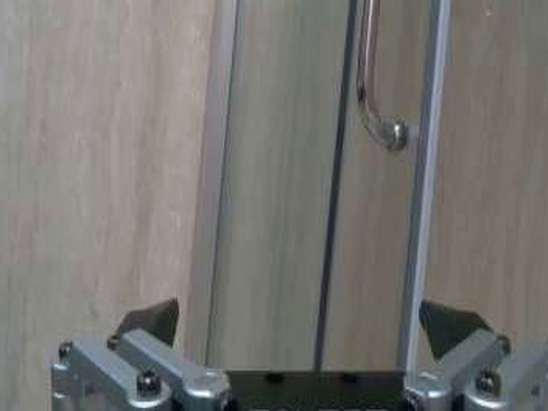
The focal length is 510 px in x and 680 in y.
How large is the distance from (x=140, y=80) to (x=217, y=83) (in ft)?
0.370

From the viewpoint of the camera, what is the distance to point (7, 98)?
68.4 cm

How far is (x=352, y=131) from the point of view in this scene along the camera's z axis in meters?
0.429

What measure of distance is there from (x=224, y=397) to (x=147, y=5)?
2.221 feet

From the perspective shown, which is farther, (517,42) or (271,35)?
(517,42)

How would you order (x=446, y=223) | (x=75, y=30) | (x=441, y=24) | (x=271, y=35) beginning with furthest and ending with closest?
(x=446, y=223) → (x=271, y=35) → (x=75, y=30) → (x=441, y=24)

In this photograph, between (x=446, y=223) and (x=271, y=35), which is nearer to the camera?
(x=271, y=35)

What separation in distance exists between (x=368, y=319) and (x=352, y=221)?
6.2 cm

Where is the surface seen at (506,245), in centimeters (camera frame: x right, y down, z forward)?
(46.5, 5.7, 101.5)

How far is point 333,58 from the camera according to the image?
0.463 m

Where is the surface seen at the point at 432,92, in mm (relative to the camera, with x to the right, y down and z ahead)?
(121, -66, 384)

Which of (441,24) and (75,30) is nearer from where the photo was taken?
(441,24)

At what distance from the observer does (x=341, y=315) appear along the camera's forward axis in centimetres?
43.9

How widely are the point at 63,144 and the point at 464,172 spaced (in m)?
0.708

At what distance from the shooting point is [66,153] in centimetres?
72.0

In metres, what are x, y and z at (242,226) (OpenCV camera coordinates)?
(-0.051, 0.022, 0.805)

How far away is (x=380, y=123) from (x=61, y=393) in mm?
300

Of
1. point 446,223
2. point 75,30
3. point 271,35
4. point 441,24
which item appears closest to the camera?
point 441,24

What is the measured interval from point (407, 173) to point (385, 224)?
0.119 feet

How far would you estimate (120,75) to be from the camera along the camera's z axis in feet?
2.398

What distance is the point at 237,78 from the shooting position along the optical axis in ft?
2.514

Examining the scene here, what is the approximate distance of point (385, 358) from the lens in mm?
409

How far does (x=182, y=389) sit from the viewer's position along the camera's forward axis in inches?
5.17
